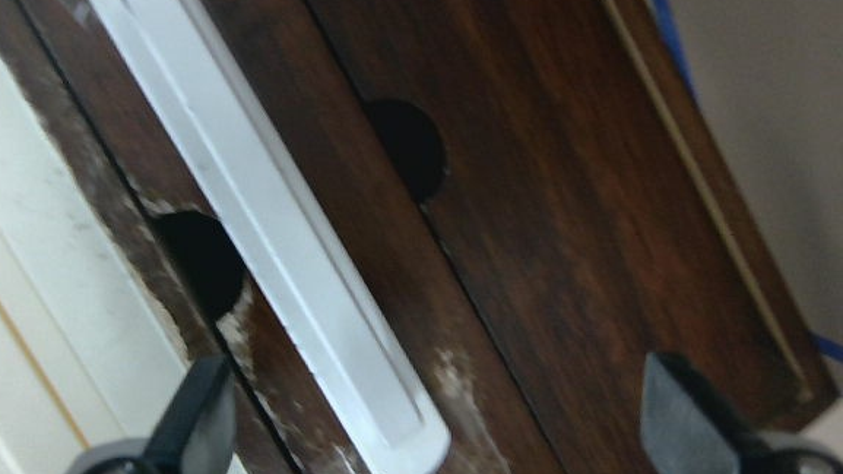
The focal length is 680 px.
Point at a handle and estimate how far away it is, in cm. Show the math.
Location: (149, 9)
Opposite edges: (220, 219), (298, 173)
Span in pixels = sqrt((298 - 220)^2 + (219 - 173)^2) = 91 px
Actual span: about 2.7 cm
Depth = focal length * actual span / span in pixels = 680 * 2.7 / 91 = 20.2 cm
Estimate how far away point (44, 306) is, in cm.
21.3
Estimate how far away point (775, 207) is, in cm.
25.1
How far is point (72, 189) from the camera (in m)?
0.214
